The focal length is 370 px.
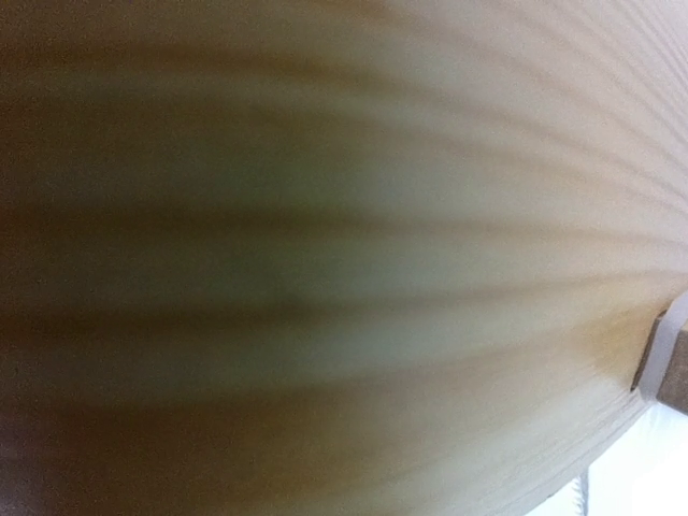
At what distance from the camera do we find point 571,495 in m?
0.12
